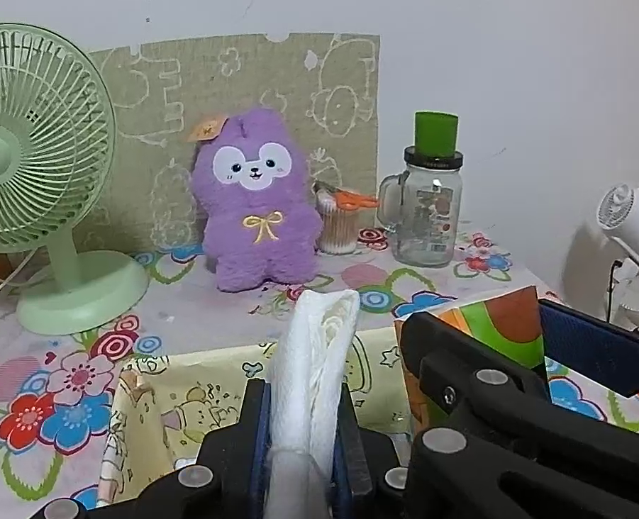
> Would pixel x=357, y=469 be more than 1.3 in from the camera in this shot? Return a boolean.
true
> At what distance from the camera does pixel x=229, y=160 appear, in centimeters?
Close to 48.7 cm.
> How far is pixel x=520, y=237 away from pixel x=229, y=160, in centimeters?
roughly 54.5 cm
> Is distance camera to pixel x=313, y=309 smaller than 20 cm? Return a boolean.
true
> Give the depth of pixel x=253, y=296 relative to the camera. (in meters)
Estimated at 0.484 m.
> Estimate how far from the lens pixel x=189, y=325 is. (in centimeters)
Around 43.1 cm.
